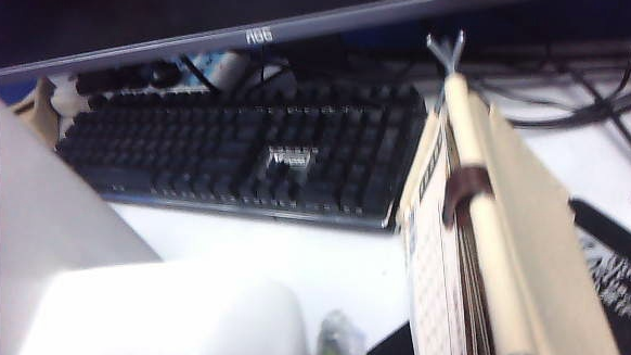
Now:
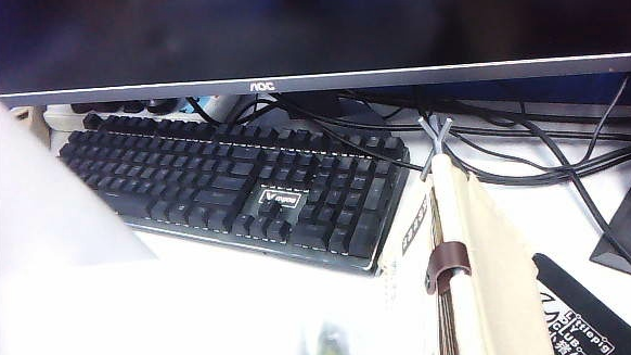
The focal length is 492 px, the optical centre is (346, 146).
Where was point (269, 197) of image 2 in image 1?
[277, 159]
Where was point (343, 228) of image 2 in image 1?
[355, 183]
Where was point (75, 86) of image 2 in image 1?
[68, 55]
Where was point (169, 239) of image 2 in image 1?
[176, 213]
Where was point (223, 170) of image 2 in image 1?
[229, 136]
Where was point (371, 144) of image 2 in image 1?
[382, 96]
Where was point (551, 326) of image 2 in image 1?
[594, 273]
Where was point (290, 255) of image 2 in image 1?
[300, 218]
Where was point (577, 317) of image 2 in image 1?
[623, 262]
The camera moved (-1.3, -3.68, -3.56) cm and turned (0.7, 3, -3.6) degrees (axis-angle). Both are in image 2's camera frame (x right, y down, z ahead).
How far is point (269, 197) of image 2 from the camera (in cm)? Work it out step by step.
Match in image 1: (277, 159)
Lens distortion: small
Corrected for the turn = (277, 159) rotated by (-0.7, -3, 3.6) degrees = (250, 160)
Disparity in y = 160 − 197 = -37 px
Pixels from centre = 160 − 146 = 14 px
Depth = (focal length × move down − pixels from centre × move ahead) ÷ disparity = (492 × (-3.68) − 14 × (-3.56)) ÷ (-37) = (-1810.56 − (-49.84)) ÷ (-37) = -1760.72 ÷ (-37) = 47.6 cm
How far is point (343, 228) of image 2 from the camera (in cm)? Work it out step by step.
Match in image 1: (355, 183)
Lens distortion: small
Corrected for the turn = (355, 183) rotated by (-0.7, -3, 3.6) degrees = (327, 189)
Disparity in y = 189 − 228 = -39 px
Pixels from centre = 189 − 146 = 43 px
Depth = (focal length × move down − pixels from centre × move ahead) ÷ disparity = (492 × (-3.68) − 43 × (-3.56)) ÷ (-39) = (-1810.56 − (-153.08)) ÷ (-39) = -1657.48 ÷ (-39) = 42.5 cm
